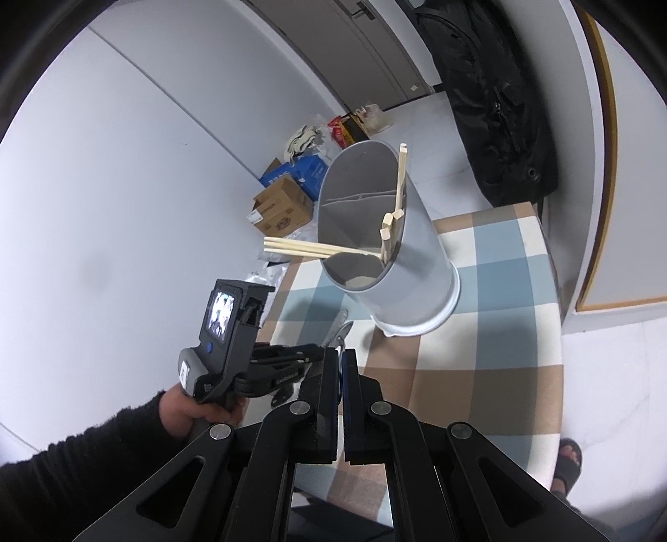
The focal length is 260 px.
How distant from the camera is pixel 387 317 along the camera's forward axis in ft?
0.826

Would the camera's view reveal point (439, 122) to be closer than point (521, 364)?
No

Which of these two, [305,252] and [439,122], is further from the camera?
[439,122]

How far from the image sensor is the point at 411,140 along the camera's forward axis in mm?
1369

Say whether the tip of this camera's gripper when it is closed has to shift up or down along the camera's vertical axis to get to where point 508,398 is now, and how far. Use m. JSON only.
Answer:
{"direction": "down", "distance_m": 0.060}

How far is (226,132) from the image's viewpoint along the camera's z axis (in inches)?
45.19

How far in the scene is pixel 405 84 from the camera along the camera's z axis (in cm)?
170.6

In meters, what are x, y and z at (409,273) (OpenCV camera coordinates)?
(0.055, -0.012, 0.201)

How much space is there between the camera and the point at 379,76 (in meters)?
1.689

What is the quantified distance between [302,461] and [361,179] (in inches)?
9.23

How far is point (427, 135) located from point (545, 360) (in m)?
1.553

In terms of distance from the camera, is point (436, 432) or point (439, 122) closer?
point (436, 432)

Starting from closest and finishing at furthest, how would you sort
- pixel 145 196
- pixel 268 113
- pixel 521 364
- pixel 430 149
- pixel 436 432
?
pixel 436 432 → pixel 521 364 → pixel 145 196 → pixel 430 149 → pixel 268 113

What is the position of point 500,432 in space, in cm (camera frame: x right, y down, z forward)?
(13.5, 12.3, 16.2)

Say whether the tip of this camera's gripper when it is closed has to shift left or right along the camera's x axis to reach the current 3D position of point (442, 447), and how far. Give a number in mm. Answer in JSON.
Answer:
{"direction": "right", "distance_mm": 29}

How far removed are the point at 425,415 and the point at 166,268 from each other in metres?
1.073

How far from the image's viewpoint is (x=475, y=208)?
829 mm

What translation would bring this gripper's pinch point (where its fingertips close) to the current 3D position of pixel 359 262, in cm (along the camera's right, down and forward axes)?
(1.5, -5.9, 10.0)

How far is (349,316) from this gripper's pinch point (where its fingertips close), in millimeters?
215

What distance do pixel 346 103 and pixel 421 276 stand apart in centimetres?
255.2

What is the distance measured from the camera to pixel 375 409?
7.6 cm

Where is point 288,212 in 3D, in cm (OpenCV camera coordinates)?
(-25.2, -35.9, 116.2)

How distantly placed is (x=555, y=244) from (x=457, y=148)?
88.1cm

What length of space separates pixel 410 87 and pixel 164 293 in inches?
95.27

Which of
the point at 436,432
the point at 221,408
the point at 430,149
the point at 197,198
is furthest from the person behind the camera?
the point at 430,149

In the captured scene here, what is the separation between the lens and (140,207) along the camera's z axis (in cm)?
78.7

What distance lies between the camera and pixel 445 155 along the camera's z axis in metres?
1.103
